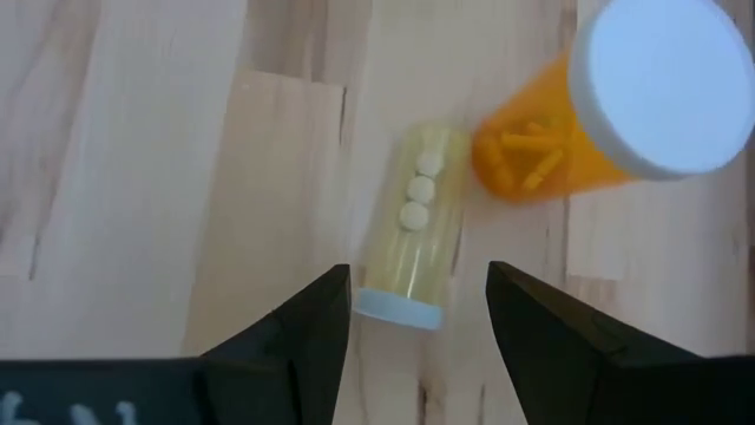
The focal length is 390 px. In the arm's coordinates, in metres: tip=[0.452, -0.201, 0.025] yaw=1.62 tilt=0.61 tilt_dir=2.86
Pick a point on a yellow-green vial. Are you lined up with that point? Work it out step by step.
Yellow-green vial: at (415, 224)
Where the gripper would land if it went straight down: (398, 284)
Error right in the image ≈ 0.006 m
Error up in the image ≈ 0.021 m
Image right, in the arm's axes = (cos(yaw), sin(yaw)) = (cos(1.62), sin(1.62)) = (-0.049, 0.999)
Image up, in the arm's axes = (-sin(yaw), cos(yaw)) = (-0.999, -0.049)
Move = error right × image right + error up × image up = 0.006 × (-0.049, 0.999) + 0.021 × (-0.999, -0.049) = (-0.021, 0.005) m
New position = tip + move = (0.452, -0.201) + (-0.021, 0.005) = (0.431, -0.196) m
Length of the move = √((-0.021)² + 0.005²) = 0.022 m
Lined up (within 0.02 m)? 0.022 ≥ 0.02, so no
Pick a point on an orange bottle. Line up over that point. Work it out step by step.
Orange bottle: at (555, 149)
Where the gripper would land if it went straight down: (398, 284)
Error right in the image ≈ 0.029 m
Error up in the image ≈ 0.033 m
Image right, in the arm's axes = (cos(yaw), sin(yaw)) = (cos(1.62), sin(1.62)) = (-0.049, 0.999)
Image up, in the arm's axes = (-sin(yaw), cos(yaw)) = (-0.999, -0.049)
Move = error right × image right + error up × image up = 0.029 × (-0.049, 0.999) + 0.033 × (-0.999, -0.049) = (-0.034, 0.027) m
New position = tip + move = (0.452, -0.201) + (-0.034, 0.027) = (0.418, -0.174) m
Length of the move = √((-0.034)² + 0.027²) = 0.043 m
Lined up before moving (within 0.02 m)? 0.043 ≥ 0.02, so no
